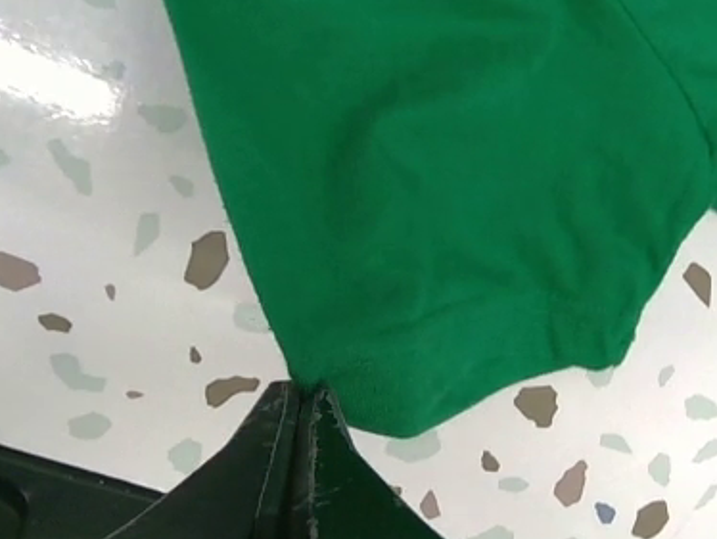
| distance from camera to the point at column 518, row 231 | 0.242 m |
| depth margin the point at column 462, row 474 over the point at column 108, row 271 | 0.045 m |
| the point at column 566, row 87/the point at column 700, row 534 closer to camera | the point at column 566, row 87 |
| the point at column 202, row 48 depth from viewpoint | 0.209 m |
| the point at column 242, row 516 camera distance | 0.083 m |
